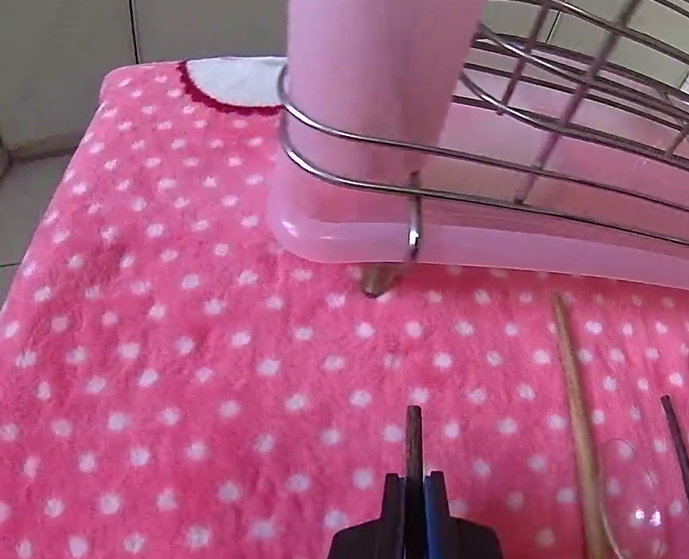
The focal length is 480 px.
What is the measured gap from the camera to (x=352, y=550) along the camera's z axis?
86 mm

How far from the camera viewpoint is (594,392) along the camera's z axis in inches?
6.69

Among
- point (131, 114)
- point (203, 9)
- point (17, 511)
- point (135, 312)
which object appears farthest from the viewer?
point (203, 9)

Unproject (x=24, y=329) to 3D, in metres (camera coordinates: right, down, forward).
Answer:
(-0.129, 0.013, 0.161)

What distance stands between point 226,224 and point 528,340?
0.136 metres

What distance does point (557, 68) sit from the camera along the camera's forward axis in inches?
4.81

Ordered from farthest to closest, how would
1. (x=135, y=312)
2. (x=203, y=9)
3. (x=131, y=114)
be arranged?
(x=203, y=9) > (x=131, y=114) > (x=135, y=312)

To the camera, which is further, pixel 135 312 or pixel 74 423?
pixel 135 312

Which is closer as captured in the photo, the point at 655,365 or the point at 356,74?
the point at 356,74

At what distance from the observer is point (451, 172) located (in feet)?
0.571

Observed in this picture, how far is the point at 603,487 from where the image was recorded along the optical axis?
14.5cm

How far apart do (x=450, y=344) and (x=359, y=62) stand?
0.353ft

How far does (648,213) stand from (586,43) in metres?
0.895

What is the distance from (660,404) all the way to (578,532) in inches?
2.93

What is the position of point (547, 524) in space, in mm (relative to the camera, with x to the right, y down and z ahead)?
(68, 82, 137)

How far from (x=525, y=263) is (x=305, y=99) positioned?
9.8 cm

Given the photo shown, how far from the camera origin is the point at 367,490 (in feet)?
0.470

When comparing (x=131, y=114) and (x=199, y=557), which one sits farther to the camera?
(x=131, y=114)

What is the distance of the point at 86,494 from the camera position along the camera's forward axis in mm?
130

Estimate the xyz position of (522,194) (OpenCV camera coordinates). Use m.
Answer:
(0.063, -0.033, 0.166)

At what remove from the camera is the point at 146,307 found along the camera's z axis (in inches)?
6.96

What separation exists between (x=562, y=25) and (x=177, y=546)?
40.80 inches

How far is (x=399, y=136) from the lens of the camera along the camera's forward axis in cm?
15.3
